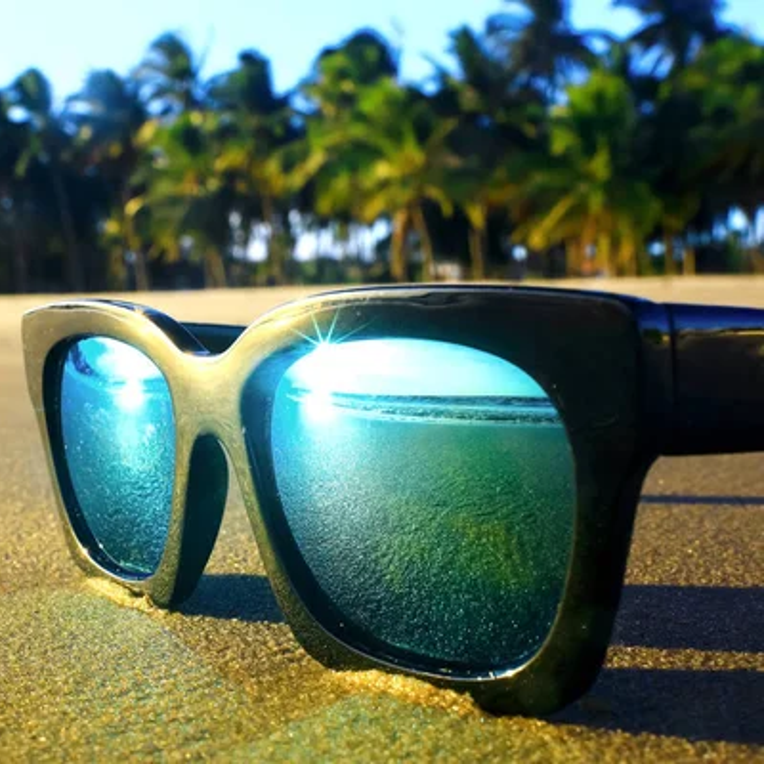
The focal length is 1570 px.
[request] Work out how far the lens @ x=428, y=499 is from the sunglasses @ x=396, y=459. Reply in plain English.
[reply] I get 0.3in.
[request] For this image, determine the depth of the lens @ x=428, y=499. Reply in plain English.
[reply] It's 10.6in away.
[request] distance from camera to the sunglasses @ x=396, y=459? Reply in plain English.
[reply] I'd estimate 10.6in.
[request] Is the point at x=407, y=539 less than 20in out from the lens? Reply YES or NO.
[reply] YES
